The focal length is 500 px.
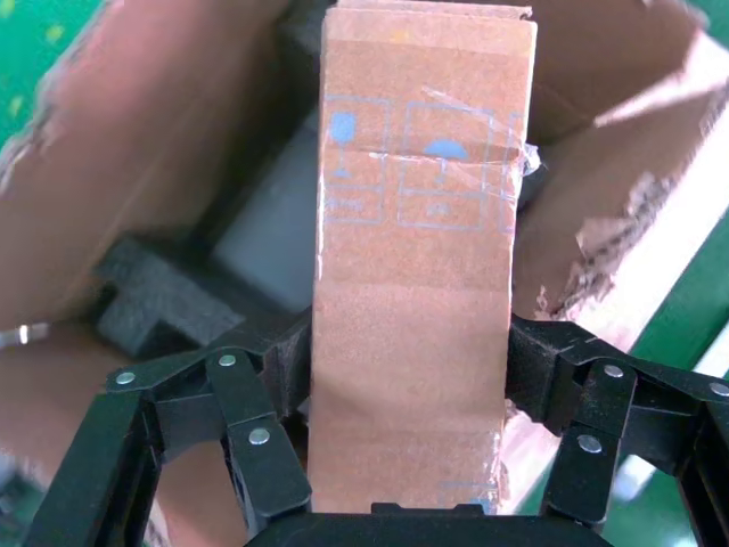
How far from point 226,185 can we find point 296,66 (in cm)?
13.5

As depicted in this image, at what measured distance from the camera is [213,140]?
0.446 meters

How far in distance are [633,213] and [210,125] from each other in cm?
33.4

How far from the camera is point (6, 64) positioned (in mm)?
463

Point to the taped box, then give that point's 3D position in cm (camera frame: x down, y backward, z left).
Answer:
[416,261], at (-0.3, -12.8, -1.3)

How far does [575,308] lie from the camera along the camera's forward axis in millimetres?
292

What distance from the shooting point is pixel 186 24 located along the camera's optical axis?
1.052 feet

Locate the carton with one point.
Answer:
[139, 171]

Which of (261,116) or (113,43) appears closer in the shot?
(113,43)

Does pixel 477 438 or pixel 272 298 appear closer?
pixel 477 438

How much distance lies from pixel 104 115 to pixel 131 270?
14.7cm

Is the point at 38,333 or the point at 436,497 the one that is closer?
the point at 436,497

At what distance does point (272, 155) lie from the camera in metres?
0.509

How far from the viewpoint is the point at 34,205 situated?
0.297 m

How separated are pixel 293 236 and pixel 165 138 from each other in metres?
0.168

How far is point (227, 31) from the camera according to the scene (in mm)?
364

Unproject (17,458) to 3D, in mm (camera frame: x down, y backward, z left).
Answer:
(104, -279, 195)

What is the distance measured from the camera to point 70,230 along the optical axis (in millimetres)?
346

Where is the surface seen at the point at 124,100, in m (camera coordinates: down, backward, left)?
(-0.108, -0.312, 0.150)
